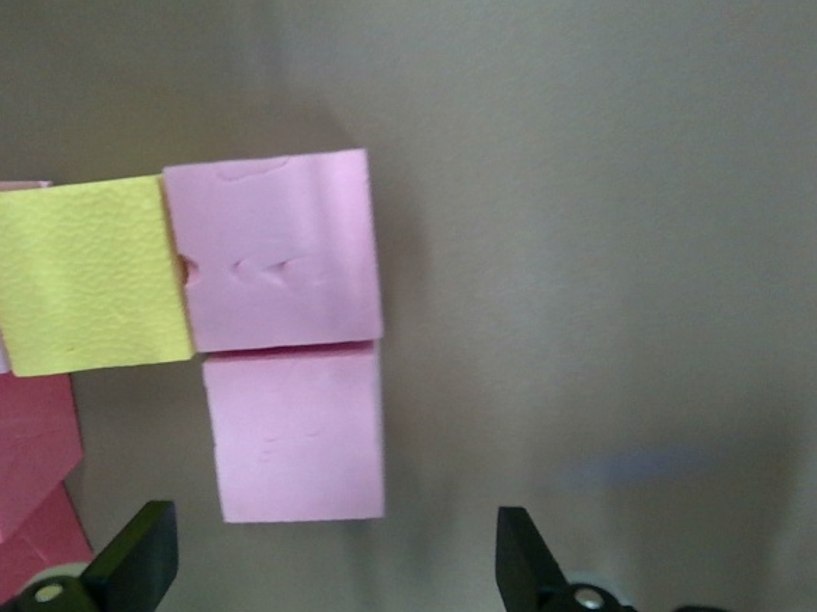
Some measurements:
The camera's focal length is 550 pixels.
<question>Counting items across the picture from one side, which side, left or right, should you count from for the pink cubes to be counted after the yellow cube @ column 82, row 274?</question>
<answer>Left</answer>
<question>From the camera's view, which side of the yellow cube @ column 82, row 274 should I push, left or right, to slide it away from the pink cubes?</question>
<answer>Right</answer>
